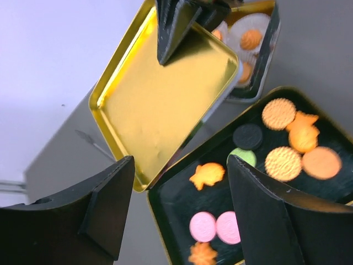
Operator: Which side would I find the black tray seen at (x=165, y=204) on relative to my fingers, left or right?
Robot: Left.
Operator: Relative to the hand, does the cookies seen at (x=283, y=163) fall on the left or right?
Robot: Right.
